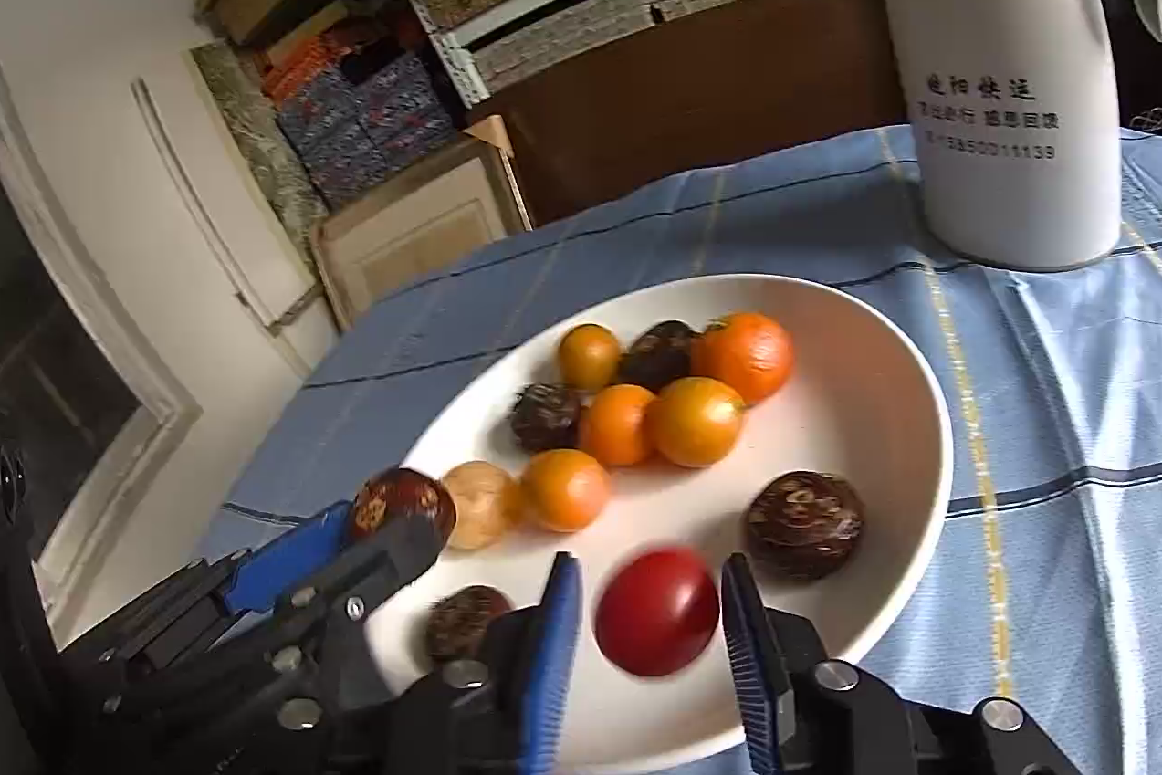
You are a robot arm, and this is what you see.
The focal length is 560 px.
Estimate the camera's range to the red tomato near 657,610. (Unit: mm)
Roughly 119 mm.

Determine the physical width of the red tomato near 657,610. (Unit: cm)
Something like 3.1 cm.

